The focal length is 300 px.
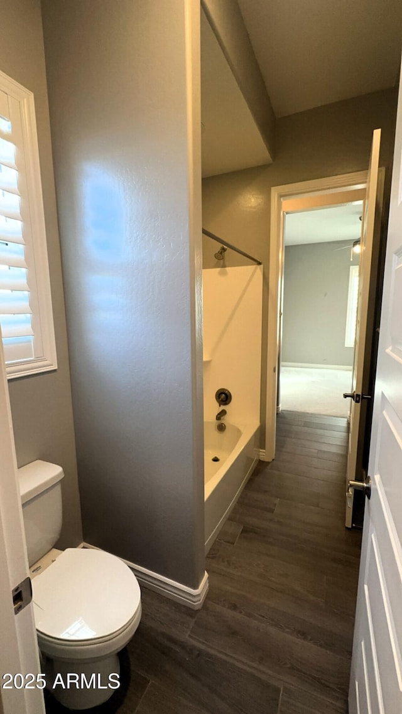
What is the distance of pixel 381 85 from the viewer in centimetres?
196

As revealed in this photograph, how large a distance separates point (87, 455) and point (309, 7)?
257 cm

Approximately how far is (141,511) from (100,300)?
1074 mm

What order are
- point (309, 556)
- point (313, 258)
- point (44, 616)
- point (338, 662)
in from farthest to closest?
point (313, 258), point (309, 556), point (338, 662), point (44, 616)

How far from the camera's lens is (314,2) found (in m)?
1.46

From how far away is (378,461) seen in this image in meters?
0.81

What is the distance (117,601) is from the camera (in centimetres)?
108

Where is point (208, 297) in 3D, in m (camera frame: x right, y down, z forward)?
(0.07, -0.57, 2.84)

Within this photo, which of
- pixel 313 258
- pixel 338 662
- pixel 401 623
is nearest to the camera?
pixel 401 623

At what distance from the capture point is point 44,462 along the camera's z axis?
1450 millimetres

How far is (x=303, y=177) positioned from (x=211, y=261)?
38.7 inches

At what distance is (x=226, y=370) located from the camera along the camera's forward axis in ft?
9.43

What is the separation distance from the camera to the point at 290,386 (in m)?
5.46

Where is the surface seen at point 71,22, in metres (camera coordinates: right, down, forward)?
(-0.55, -1.44, 1.27)

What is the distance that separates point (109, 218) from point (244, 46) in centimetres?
127

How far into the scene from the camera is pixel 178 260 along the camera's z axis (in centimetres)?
120

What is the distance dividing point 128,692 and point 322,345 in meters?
6.52

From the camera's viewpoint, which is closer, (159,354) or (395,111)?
(159,354)

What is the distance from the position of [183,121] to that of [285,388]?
15.7ft

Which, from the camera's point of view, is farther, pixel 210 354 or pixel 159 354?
pixel 210 354

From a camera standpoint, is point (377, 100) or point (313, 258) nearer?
point (377, 100)

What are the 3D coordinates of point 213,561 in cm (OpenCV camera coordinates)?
(7, 118, 171)

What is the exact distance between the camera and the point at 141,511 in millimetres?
1507
